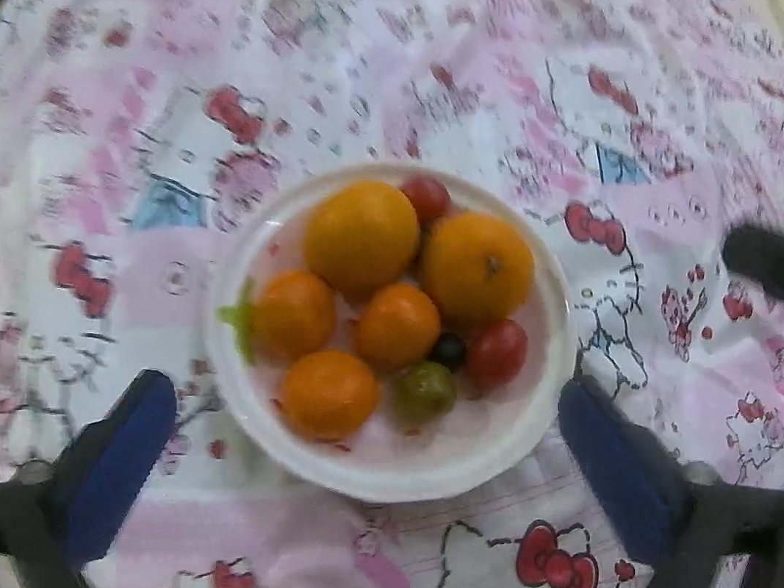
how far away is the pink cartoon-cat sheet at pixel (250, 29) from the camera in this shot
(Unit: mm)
371
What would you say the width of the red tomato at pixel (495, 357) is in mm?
37
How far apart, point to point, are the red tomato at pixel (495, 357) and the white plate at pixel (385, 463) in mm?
76
